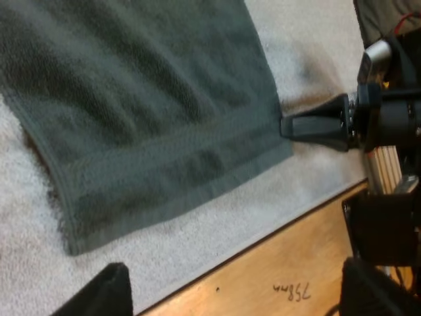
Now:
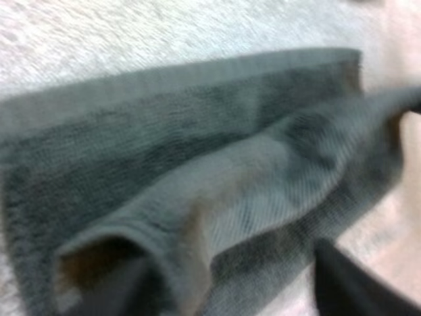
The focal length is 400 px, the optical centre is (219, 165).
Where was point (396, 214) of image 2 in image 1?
[293, 64]
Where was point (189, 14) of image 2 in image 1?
out of view
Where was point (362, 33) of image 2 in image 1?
out of view
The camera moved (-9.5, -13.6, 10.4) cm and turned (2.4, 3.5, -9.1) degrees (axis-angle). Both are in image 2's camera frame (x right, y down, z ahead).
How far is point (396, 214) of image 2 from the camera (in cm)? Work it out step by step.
Same point in image 1: (293, 64)
Lens distortion: small
Corrected for the turn = (293, 64) rotated by (-2.4, -3.5, 9.1) degrees = (281, 93)
Shift in y = 93 − 214 = -121 px
Pixels from centre = 93 − 165 = -72 px
Depth = (focal length × move down − pixels from centre × move ahead) ÷ shift = (400 × (-13.6) − (-72) × 10.4) ÷ (-121) = (-5440 − (-748.8)) ÷ (-121) = -4691.2 ÷ (-121) = 38.8 cm
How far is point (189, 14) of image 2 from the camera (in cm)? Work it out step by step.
Same point in image 1: out of view, so can't triangulate
Depth by eye ≈ 18.4 cm
